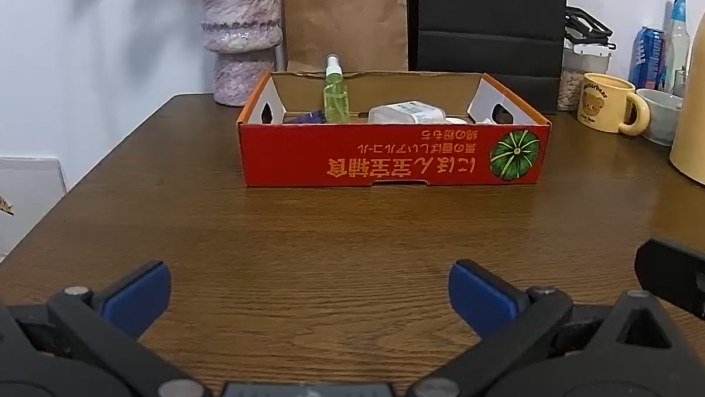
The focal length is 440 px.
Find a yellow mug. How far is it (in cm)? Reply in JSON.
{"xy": [608, 97], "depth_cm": 57.0}
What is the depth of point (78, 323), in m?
0.076
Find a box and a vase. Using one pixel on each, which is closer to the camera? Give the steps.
Box: pixel (283, 153), depth ≈ 43.6 cm
Vase: pixel (241, 23), depth ≈ 64.4 cm
Compare the depths: 43.6 < 64.4
Answer: box
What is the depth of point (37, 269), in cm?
32.2
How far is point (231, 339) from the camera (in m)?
0.264
